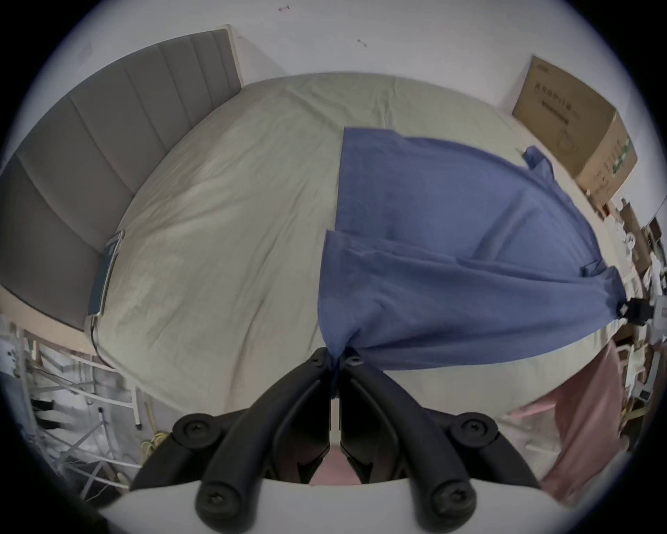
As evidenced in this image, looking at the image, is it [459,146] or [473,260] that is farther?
[459,146]

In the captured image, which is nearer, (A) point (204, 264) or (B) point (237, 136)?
(A) point (204, 264)

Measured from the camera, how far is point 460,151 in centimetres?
27.0

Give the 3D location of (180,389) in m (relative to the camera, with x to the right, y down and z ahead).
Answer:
(-0.153, 0.121, 0.133)

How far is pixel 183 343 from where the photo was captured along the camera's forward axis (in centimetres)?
15.4

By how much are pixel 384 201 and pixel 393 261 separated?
0.090m

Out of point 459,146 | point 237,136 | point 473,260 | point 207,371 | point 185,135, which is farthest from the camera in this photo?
point 185,135

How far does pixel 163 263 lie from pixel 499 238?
0.424m

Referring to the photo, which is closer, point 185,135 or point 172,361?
point 172,361

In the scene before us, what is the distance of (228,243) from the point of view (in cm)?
20.4

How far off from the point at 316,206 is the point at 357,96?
45.8 centimetres

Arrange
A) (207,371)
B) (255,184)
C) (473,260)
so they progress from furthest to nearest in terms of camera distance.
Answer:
(255,184)
(473,260)
(207,371)

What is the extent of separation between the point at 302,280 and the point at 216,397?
0.140m

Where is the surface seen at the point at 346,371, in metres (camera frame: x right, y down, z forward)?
(0.006, 0.047, 0.083)

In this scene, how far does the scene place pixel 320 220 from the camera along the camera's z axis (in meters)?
0.213

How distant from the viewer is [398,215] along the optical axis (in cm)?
20.9

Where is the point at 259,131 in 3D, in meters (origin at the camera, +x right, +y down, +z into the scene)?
(-0.151, -0.277, 0.323)

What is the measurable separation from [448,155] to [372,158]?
0.462 ft

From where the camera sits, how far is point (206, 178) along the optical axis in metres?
0.264

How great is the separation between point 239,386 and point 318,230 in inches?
6.74

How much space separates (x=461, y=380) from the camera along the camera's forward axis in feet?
0.461

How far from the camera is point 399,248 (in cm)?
17.9

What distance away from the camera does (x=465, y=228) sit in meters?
0.196
